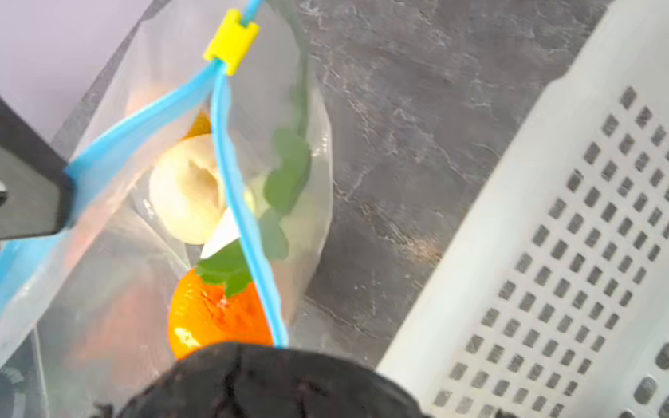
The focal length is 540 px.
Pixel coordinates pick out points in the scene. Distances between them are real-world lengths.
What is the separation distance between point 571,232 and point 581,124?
0.122ft

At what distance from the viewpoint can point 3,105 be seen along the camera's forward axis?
14.9cm

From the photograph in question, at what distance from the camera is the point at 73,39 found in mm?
603

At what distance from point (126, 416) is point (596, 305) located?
19.9cm

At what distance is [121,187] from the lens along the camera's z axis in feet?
0.50

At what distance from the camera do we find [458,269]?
18.7cm

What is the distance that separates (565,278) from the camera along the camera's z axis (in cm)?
20.4

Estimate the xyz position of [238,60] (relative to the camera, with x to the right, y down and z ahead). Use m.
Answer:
(-0.025, -0.036, 0.133)

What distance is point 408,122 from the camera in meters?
0.34

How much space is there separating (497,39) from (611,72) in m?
0.15

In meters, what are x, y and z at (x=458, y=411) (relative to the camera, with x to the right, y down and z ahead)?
(0.043, 0.065, 0.203)

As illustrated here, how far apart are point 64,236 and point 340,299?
20.5 centimetres

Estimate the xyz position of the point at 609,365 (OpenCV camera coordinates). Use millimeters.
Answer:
(115, 60, 245)

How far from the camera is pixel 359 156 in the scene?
1.156ft

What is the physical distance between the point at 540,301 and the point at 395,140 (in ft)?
0.52

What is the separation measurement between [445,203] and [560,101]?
5.39 inches

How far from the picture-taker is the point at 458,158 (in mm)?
314

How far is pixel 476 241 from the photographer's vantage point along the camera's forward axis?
185 mm
